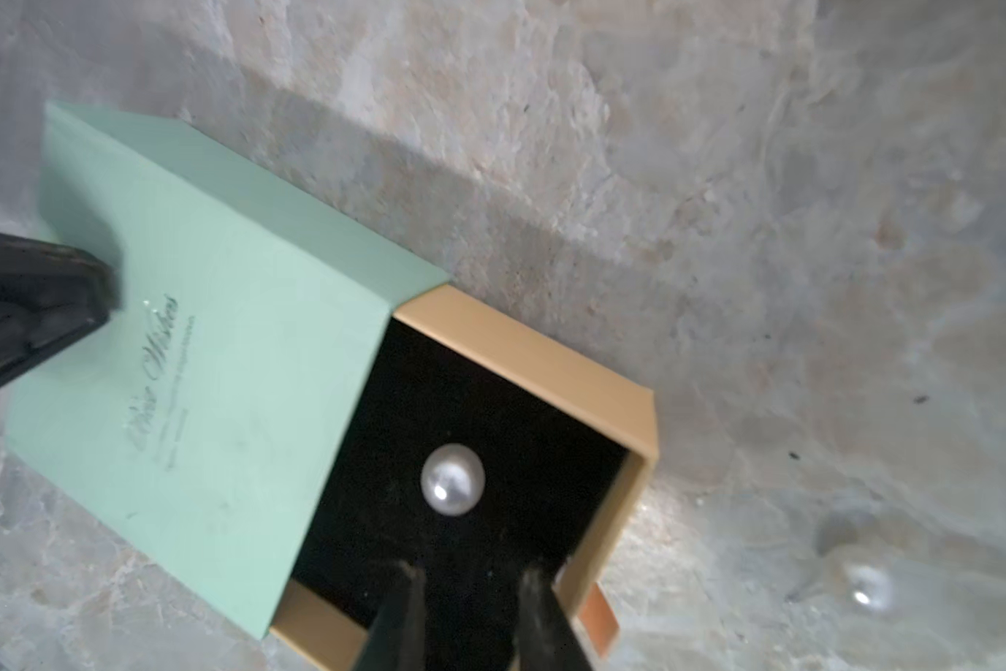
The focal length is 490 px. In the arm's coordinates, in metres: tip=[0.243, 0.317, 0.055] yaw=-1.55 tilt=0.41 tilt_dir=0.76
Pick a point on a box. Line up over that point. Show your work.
Box: pixel (241, 423)
Where the gripper would land: (503, 542)
Gap right in the image: about -0.058 m
Gap up in the image: about 0.025 m
Image right, in the arm's axes = (cos(yaw), sin(yaw)) = (cos(-1.55), sin(-1.55)) = (0.021, -1.000)
Image up, in the arm's axes = (-sin(yaw), cos(yaw)) = (1.000, 0.021)
Move = gap right * image right + gap up * image up = -0.058 * (0.021, -1.000) + 0.025 * (1.000, 0.021) = (0.024, 0.059) m
Target = tip + move = (0.243, 0.317) + (0.024, 0.059) = (0.267, 0.376) m
Length of the move = sqrt(0.024^2 + 0.059^2) = 0.064 m
Lined up to begin with (within 0.02 m)? 0.064 >= 0.02, so no
